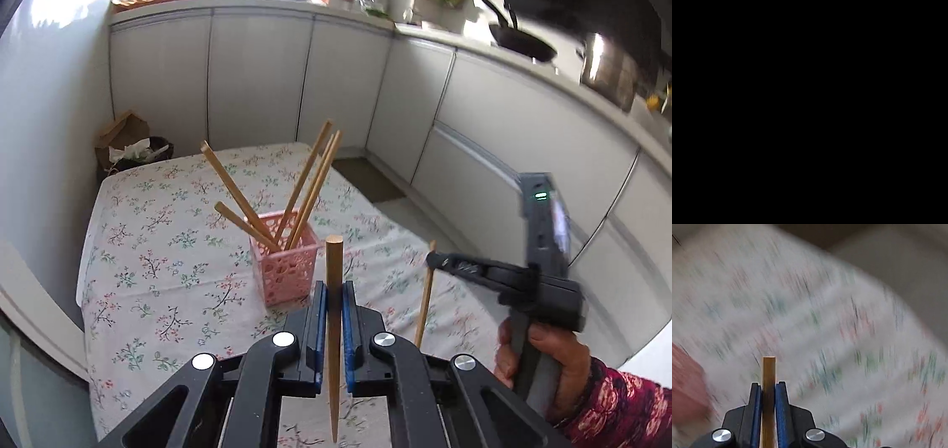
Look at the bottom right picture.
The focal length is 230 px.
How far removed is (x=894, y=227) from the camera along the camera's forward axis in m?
0.833

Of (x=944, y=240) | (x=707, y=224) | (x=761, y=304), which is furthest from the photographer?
(x=707, y=224)

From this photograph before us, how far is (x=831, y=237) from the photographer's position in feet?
2.931

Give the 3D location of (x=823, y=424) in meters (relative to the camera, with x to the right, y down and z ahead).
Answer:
(0.016, 0.086, 0.216)

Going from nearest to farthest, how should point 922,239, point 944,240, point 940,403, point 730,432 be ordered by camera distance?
point 730,432 < point 940,403 < point 944,240 < point 922,239

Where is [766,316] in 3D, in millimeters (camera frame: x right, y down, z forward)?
(-60, -28, 317)

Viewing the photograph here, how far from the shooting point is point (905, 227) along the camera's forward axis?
81.6cm

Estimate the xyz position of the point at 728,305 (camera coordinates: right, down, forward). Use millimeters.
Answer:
(-129, -49, 352)

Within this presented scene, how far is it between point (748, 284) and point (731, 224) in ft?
0.840

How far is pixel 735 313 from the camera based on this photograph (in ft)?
1.108

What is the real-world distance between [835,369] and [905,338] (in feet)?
0.276

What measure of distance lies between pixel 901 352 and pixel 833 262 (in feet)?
0.604

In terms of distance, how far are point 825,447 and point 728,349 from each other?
261 millimetres

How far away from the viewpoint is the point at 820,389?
23.8 centimetres

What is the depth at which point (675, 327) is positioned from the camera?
0.361 metres

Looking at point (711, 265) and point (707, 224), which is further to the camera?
point (707, 224)

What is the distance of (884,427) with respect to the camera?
0.199m

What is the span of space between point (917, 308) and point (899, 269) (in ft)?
0.535

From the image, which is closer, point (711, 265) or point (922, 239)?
point (711, 265)

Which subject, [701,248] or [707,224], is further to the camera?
[707,224]

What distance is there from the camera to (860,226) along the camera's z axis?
0.888 meters

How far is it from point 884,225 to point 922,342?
0.797m

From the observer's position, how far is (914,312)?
0.612 m
